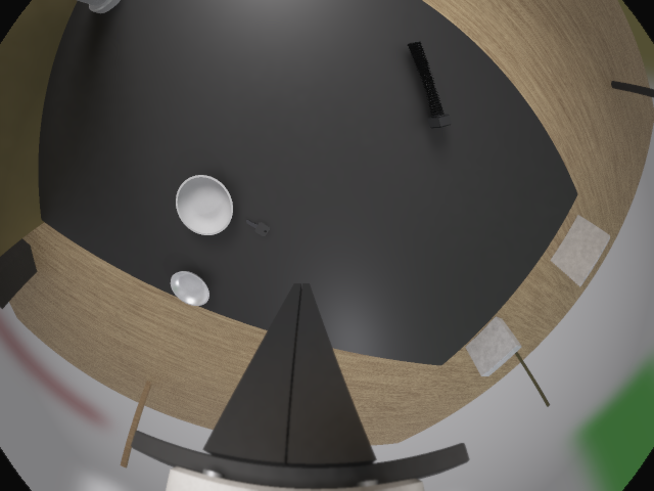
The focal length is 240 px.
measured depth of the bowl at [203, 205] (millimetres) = 316
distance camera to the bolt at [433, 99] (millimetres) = 252
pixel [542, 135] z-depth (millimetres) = 292
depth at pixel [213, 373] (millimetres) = 1948
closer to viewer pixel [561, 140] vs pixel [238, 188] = pixel [238, 188]
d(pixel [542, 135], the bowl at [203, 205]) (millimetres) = 616
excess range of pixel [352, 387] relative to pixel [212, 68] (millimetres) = 1983
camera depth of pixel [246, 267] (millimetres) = 379
